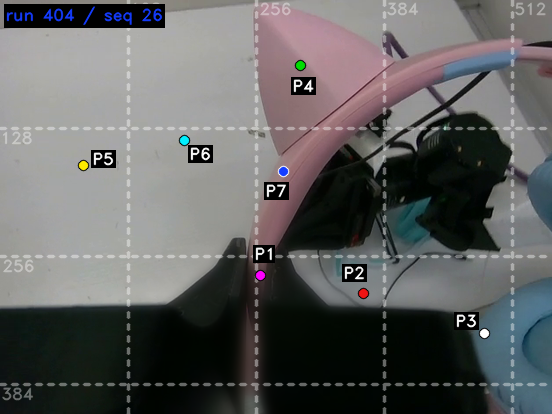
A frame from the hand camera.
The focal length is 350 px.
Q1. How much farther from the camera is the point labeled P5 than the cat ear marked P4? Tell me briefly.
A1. by 444 mm

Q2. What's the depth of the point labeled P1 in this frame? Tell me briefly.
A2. 114 mm, roughly.

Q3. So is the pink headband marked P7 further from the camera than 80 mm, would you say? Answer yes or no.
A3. Yes.

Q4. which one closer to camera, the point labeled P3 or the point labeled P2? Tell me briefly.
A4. Closer: the point labeled P3

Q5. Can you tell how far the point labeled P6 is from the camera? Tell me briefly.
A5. Maybe 589 mm.

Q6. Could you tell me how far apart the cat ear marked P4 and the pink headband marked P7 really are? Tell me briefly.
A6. My estimate is 33 mm.

